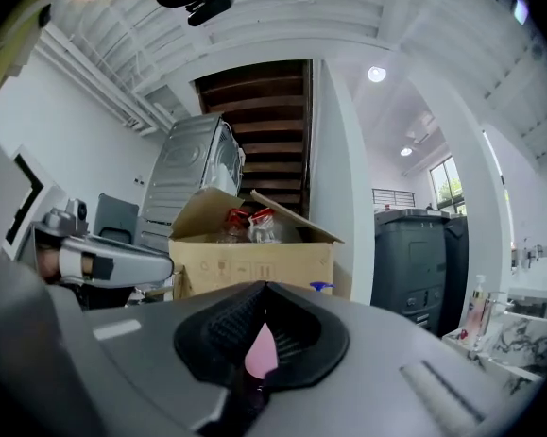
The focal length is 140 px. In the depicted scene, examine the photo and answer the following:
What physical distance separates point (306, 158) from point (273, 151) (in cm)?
42.4

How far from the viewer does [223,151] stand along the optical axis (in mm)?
920

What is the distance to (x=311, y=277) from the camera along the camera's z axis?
1.071ft

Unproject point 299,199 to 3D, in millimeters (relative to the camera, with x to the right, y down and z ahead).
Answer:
(413, -293, 2193)

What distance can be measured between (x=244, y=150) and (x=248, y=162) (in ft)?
0.720

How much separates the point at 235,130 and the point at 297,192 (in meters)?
1.217

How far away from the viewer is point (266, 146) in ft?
5.527

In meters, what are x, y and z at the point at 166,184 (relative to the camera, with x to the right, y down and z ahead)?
(-0.693, -0.219, 0.776)

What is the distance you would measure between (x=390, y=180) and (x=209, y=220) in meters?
7.333

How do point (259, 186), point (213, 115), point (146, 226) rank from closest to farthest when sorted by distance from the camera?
point (146, 226) → point (213, 115) → point (259, 186)

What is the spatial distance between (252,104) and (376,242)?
1.727m

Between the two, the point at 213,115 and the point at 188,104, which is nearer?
the point at 213,115

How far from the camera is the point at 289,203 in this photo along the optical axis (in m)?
2.241

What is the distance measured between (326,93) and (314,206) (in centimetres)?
131.5

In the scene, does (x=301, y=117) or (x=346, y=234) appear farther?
(x=301, y=117)

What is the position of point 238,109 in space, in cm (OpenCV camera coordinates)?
(-38.2, -123.2, 133.0)

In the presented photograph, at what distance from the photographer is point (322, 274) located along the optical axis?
12.73 inches

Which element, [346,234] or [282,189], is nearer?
[346,234]

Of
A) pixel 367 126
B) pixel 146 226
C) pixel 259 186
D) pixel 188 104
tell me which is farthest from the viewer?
pixel 367 126

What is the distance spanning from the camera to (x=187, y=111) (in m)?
1.412

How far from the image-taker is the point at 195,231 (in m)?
0.597

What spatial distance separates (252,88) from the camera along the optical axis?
46.36 inches

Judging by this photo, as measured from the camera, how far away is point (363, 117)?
12.033 feet
